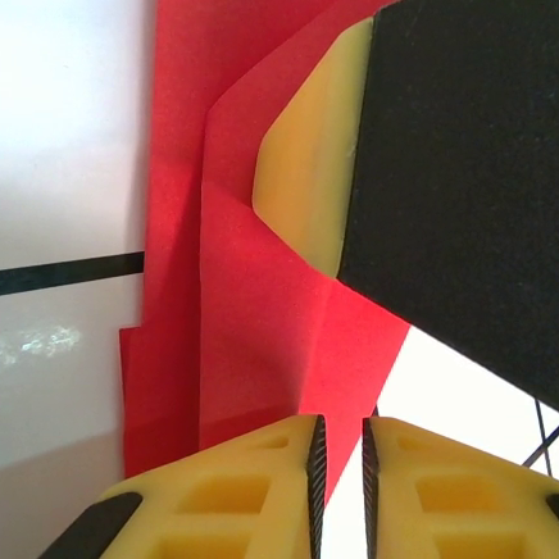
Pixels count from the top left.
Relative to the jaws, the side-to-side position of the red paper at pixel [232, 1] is three centimetres left.
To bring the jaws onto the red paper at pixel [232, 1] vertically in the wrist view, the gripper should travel seven centimetres up.
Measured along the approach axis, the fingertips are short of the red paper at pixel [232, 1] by six centimetres.
